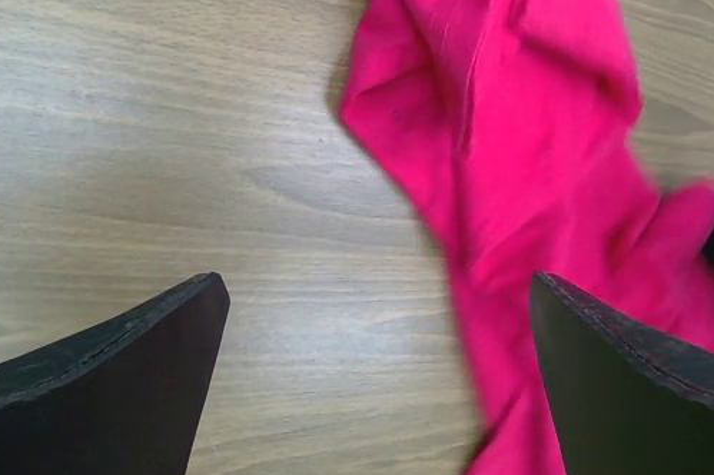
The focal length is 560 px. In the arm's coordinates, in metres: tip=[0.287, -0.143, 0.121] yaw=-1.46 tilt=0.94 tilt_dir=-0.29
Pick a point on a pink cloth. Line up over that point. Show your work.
Pink cloth: at (491, 95)
Spot straight below the gripper: (267, 251)
Offset right in the picture ≈ 0.106 m
Offset up in the picture ≈ 0.072 m
Picture right, in the arm's axes = (cos(yaw), sin(yaw)) = (cos(-1.46), sin(-1.46)) = (0.111, -0.994)
Picture up, in the arm's axes = (-sin(yaw), cos(yaw)) = (0.994, 0.111)
Move = offset right × picture right + offset up × picture up = 0.106 × (0.111, -0.994) + 0.072 × (0.994, 0.111) = (0.083, -0.097) m
Goal = tip + move = (0.287, -0.143) + (0.083, -0.097) = (0.370, -0.240) m
Distance to move = √(0.083² + (-0.097)²) = 0.128 m
Already lined up (within 0.02 m)? 0.128 ≥ 0.02, so no
